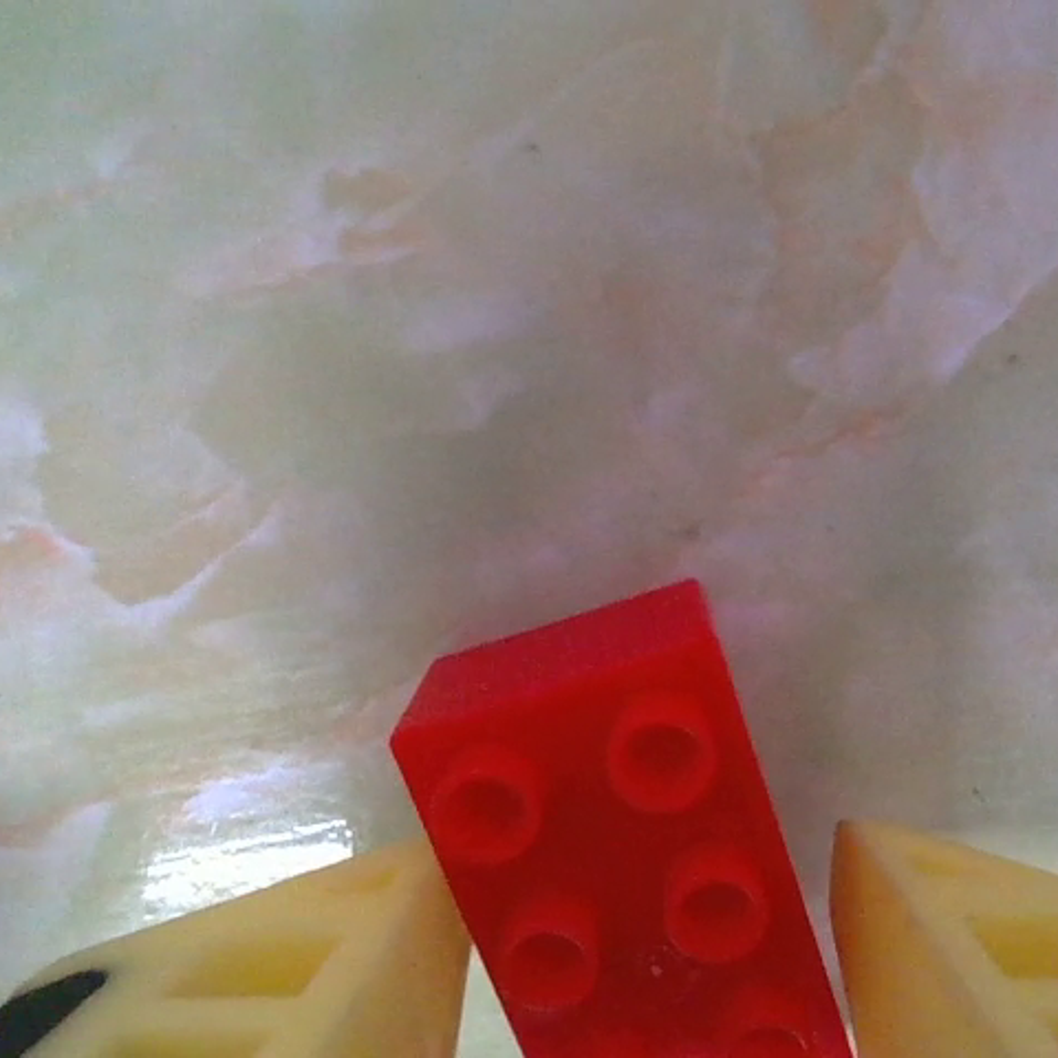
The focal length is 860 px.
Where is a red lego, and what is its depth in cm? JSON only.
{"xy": [576, 759], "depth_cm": 7.6}
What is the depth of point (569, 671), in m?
0.08
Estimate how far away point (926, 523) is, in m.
0.09
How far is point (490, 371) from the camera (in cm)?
8.9
